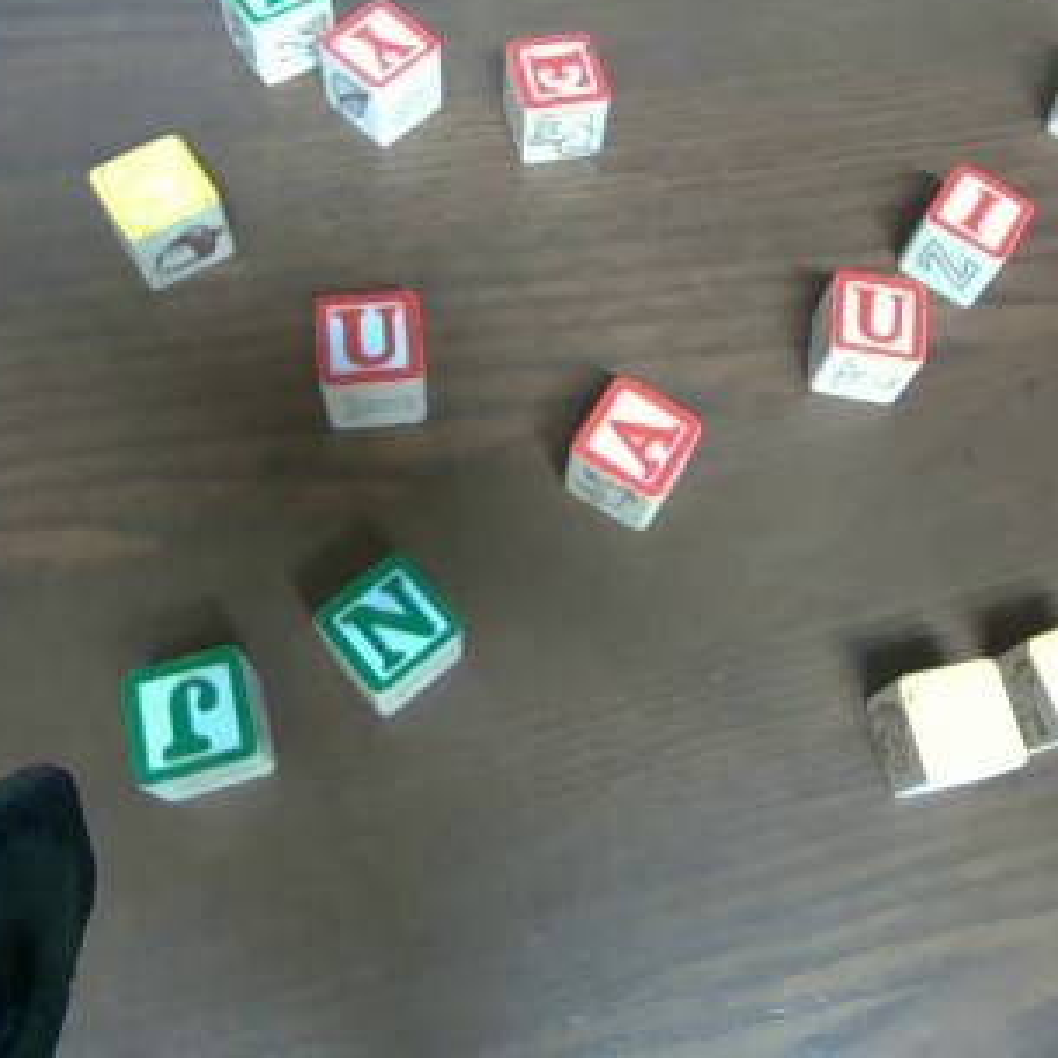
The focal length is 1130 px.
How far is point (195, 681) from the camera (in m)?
0.288
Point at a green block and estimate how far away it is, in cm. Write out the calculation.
Location: (390, 629)
Edges: (353, 583), (429, 681)
Apparent span = sqrt((429 - 353)**2 + (681 - 583)**2) = 124 px
True span ~ 3.4 cm
Depth = focal length * true span / apparent span = 1130 * 3.4 / 124 = 31.0 cm
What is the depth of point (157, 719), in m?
0.283
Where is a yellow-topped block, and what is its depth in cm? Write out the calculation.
Location: (150, 185)
Edges: (106, 208), (198, 166)
Apparent span = sqrt((198 - 106)**2 + (208 - 166)**2) = 101 px
True span ~ 3.0 cm
Depth = focal length * true span / apparent span = 1130 * 3.0 / 101 = 33.6 cm
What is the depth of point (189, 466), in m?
0.342
